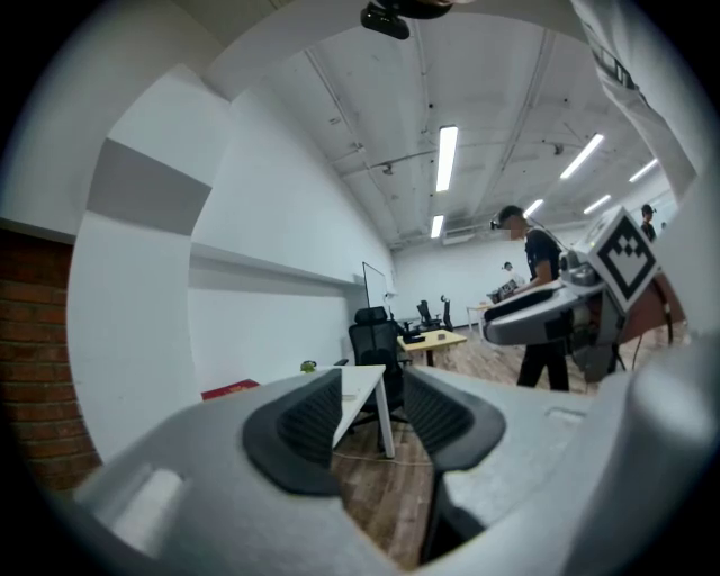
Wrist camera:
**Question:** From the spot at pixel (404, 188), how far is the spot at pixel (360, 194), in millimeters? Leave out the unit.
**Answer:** 802

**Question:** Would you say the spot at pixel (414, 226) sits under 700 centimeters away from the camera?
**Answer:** Yes.

